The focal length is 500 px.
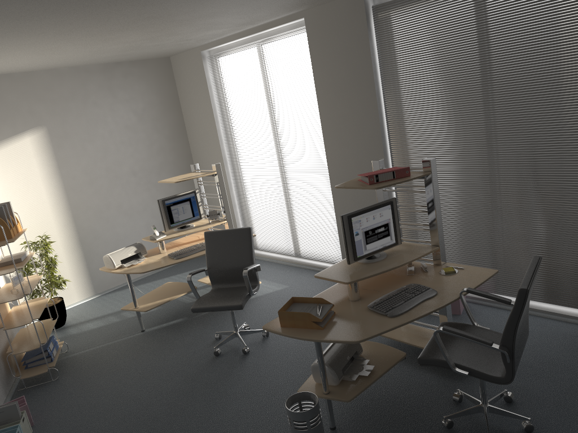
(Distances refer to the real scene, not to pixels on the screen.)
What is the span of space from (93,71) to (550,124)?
5.46 metres

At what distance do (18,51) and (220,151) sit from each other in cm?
299

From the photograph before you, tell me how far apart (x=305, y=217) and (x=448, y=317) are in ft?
8.67

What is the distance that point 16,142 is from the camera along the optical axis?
6.02 metres

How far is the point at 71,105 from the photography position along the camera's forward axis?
21.1ft

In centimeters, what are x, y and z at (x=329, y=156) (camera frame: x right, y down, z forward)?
(46, -67, 557)

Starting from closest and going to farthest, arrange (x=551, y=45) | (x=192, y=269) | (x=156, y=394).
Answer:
(x=551, y=45), (x=156, y=394), (x=192, y=269)

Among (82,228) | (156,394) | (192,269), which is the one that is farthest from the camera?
(192,269)

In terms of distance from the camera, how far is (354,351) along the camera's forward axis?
140 inches

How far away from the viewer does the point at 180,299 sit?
6.15m

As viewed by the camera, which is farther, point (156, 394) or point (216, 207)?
point (216, 207)

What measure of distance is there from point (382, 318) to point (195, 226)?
3.19 meters

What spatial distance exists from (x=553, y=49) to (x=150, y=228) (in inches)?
217

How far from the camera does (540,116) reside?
3.90m

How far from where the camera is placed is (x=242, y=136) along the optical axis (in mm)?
6702

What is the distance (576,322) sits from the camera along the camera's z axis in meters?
4.08

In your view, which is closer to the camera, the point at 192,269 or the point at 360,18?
the point at 360,18

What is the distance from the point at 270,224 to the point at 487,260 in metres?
3.08

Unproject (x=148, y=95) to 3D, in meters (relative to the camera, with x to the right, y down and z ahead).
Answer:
(-1.99, -1.72, 7.12)

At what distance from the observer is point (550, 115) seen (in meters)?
3.85

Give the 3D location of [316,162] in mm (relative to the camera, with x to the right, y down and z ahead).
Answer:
(326, -636, 5843)

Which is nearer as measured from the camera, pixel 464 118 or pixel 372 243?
pixel 372 243

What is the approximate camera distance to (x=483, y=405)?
315 cm
